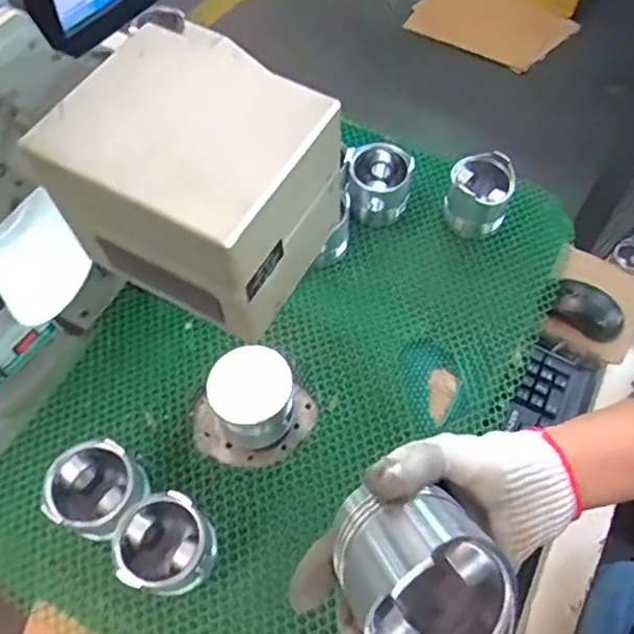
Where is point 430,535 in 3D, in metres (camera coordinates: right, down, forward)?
(0.054, 0.104, 0.294)

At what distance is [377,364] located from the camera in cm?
68.2

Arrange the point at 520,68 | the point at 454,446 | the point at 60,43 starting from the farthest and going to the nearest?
1. the point at 520,68
2. the point at 60,43
3. the point at 454,446

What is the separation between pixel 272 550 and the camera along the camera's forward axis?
1.968 ft

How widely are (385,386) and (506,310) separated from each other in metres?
0.184

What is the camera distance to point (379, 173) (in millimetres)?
777

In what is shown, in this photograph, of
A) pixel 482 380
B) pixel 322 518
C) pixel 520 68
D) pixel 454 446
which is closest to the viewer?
pixel 454 446

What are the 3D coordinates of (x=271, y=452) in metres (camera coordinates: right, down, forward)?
(-0.046, 0.140, 0.653)

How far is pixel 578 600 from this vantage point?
2.144 ft

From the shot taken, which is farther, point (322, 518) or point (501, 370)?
point (501, 370)

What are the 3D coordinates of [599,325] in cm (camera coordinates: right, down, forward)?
(36.6, 1.2, 78.8)

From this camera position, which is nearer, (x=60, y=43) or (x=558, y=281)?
(x=60, y=43)

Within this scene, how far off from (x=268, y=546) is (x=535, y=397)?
37.1 centimetres

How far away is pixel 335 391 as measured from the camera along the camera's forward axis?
0.671 metres

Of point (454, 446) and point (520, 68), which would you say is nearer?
point (454, 446)

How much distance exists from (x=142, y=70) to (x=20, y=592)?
50.5 centimetres

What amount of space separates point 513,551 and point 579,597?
0.388 metres

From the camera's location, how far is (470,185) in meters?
0.762

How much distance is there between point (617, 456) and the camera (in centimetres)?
36.6

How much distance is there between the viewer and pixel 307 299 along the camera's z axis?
73.4 centimetres

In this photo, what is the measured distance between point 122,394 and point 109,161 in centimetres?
44.0

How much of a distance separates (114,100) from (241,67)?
0.061 metres

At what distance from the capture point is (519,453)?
1.169 ft
